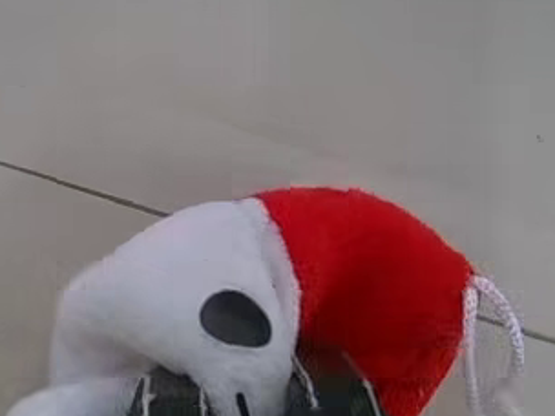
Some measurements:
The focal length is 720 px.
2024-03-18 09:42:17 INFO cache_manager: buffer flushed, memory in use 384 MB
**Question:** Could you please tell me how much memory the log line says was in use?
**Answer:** The log line says 384 MB of memory was in use.

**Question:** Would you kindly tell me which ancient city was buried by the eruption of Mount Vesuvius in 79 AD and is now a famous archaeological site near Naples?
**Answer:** The city was Pompeii.

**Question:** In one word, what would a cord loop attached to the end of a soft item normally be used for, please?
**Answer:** Hanging

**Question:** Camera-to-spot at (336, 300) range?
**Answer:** roughly 9.6 cm

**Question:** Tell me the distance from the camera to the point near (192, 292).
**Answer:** roughly 8.4 cm

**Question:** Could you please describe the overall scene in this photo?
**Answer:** A soft, fuzzy item with a white section bearing a dark oval and a bright red section sits at the bottom of the view, with a white cord loop at its right end. Dark gripper parts are partly visible at the bottom edge. The background is a plain, pale surface crossed by a thin dark line.

